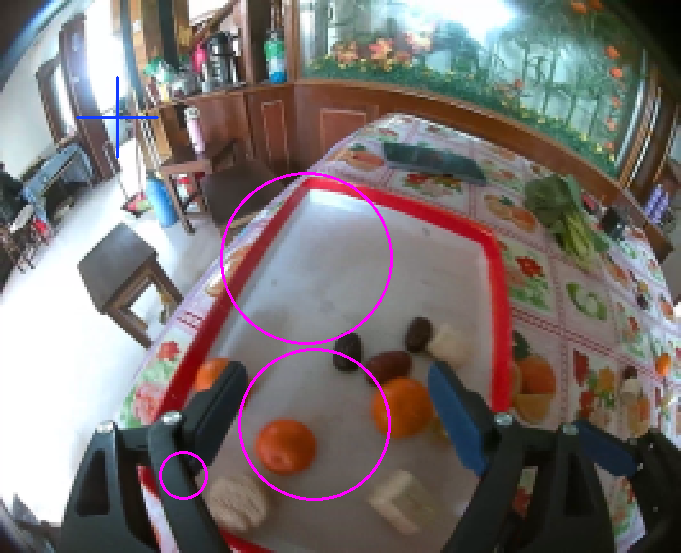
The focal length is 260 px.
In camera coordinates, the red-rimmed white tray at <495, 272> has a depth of twenty centimetres.
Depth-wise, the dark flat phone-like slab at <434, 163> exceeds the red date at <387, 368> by eighteen centimetres.
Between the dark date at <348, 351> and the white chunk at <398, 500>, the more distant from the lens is the dark date.
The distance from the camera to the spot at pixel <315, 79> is ninety-three centimetres.
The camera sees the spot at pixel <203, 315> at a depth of nineteen centimetres.
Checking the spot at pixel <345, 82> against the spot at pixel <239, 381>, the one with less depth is the spot at pixel <239, 381>.
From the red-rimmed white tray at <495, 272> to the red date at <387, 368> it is fourteen centimetres.
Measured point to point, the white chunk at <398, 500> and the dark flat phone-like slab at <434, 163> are forty centimetres apart.
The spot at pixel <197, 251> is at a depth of one hundred twenty-seven centimetres.
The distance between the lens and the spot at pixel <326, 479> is thirteen centimetres.
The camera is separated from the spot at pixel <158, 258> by one hundred twenty-five centimetres.
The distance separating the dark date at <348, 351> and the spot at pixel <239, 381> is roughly eight centimetres.
